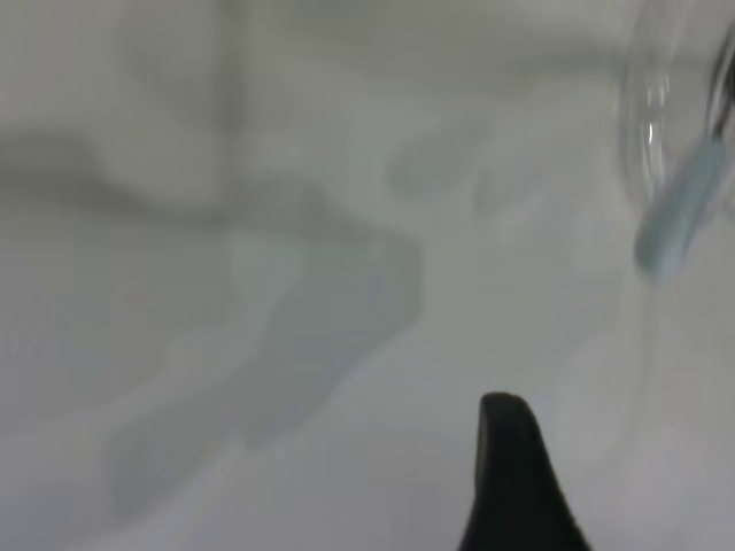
Q: Pixel <373, 499> farther than pixel <145, 196> by? A rough figure will do. Reply in plain English.
A: The depth gap between pixel <145, 196> and the farther pixel <373, 499> is 63 mm.
Q: Could you check if pixel <137, 433> is closer to the camera than 100 mm? Write 1 for yes and 0 for no.
A: 0
Q: What's the camera depth reading for pixel <369, 445>? A rough figure will do. Reply in plain English.
A: Relative to the camera, pixel <369, 445> sits at a depth of 186 mm.
Q: quick check: pixel <443, 222> or pixel <8, 352> closer to cam? Reply in plain English.
A: Comparing pixel <443, 222> with pixel <8, 352>, the nearer to the camera is pixel <8, 352>.
Q: Find the distance between pixel <8, 352> and pixel <373, 499>. A rough figure will do. Reply in plain English.
A: Going straight from pixel <8, 352> to pixel <373, 499> covers 106 mm.
